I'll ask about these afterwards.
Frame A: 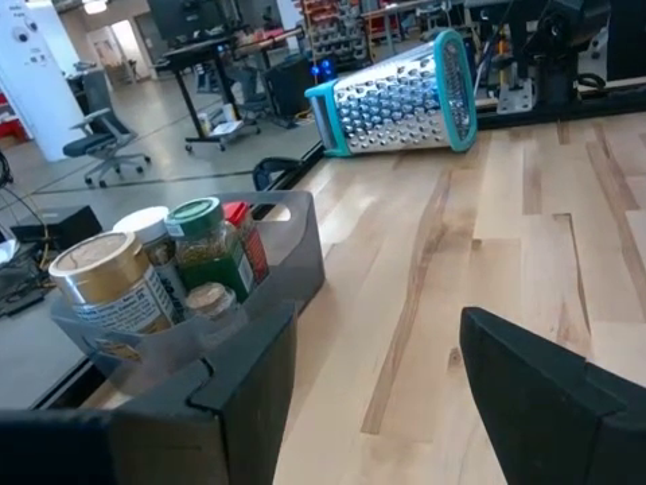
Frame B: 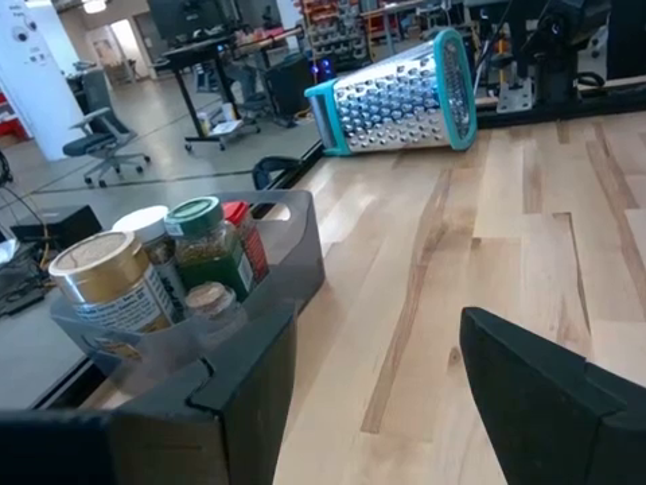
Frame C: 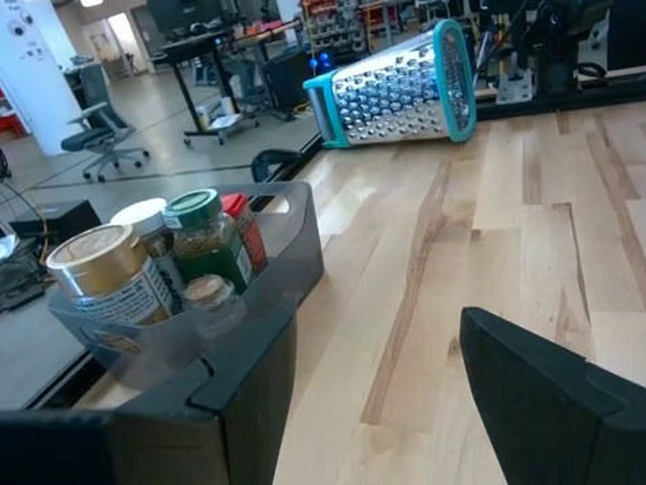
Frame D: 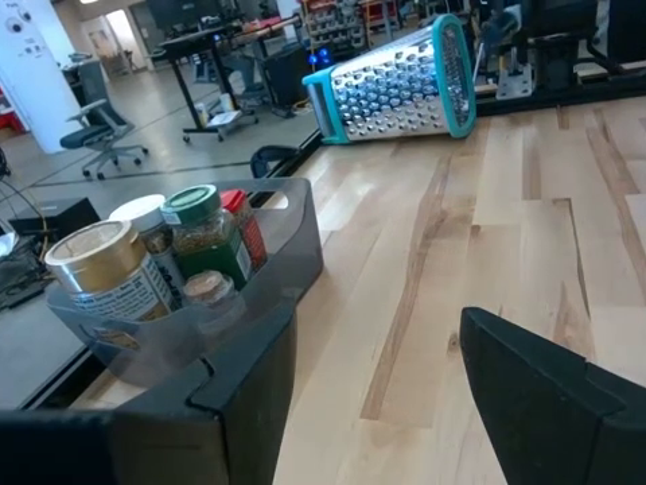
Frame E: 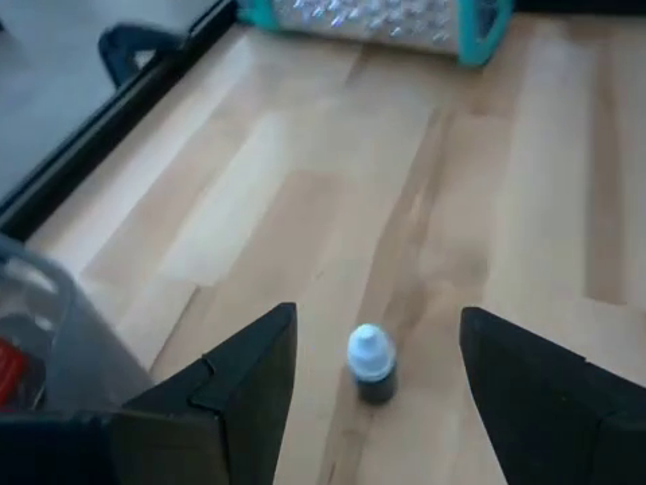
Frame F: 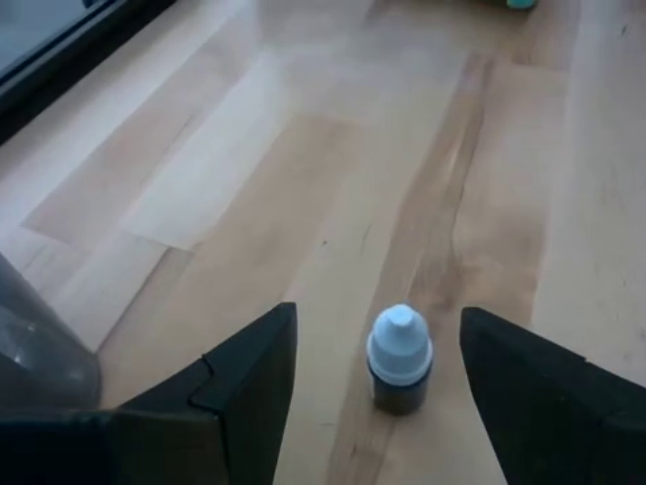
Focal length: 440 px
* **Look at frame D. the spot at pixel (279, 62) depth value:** 4.42 meters
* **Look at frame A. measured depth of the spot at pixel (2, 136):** 5.68 meters
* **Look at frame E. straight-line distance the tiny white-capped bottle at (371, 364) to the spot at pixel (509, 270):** 0.10 meters
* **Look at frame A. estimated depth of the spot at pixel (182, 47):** 3.75 meters
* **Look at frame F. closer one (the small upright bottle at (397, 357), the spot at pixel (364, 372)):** the small upright bottle at (397, 357)
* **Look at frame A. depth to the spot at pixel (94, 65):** 4.89 meters
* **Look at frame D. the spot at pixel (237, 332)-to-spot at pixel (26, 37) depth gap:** 4.36 meters
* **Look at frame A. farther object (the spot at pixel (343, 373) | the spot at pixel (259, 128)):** the spot at pixel (259, 128)
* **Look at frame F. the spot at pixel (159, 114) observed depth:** 0.24 meters
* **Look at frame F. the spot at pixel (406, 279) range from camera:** 0.17 meters
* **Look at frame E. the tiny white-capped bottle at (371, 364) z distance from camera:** 0.16 meters
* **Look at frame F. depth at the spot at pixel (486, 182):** 0.19 meters
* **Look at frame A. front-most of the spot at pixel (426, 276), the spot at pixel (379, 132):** the spot at pixel (426, 276)
